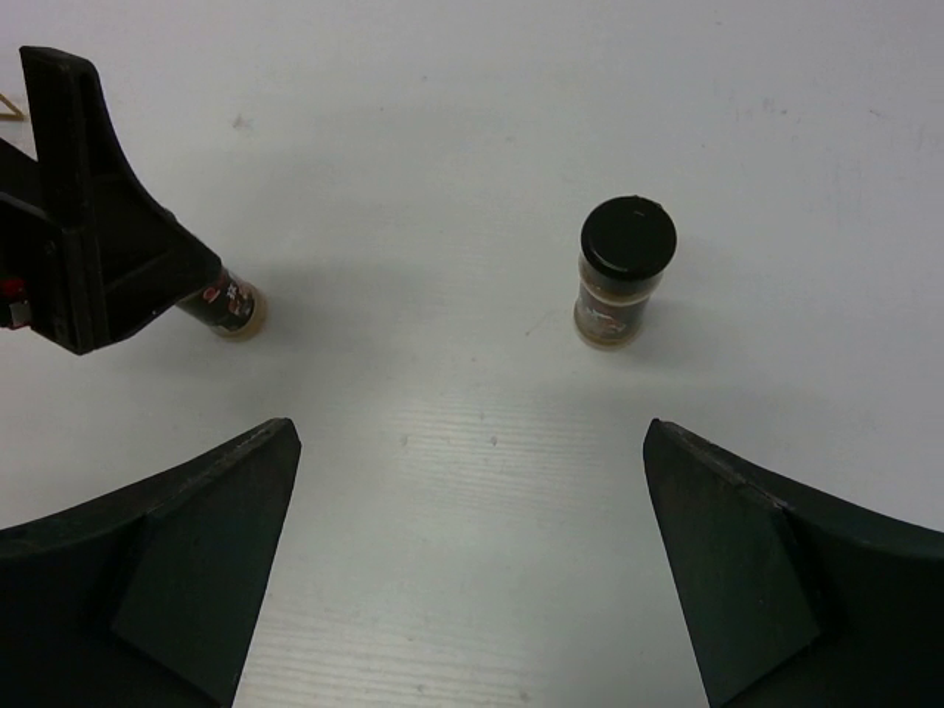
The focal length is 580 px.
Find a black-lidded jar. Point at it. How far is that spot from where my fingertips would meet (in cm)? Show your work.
Where the fingertips would meet: at (467, 433), depth ≈ 14.9 cm
Black-lidded jar: at (627, 236), depth ≈ 24.9 cm
Forward = object depth − fingertip depth = 24.9 − 14.9 = 10.0 cm
Right of the fingertips ≈ 6.9 cm
Down from the fingertips ≈ -7.0 cm
Total distance = √(forward² + right² + down²) = √(10.0² + 6.9² + (-7.0)²) = 14.0 cm
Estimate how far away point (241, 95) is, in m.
0.439
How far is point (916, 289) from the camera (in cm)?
32.8
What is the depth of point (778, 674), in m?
0.082
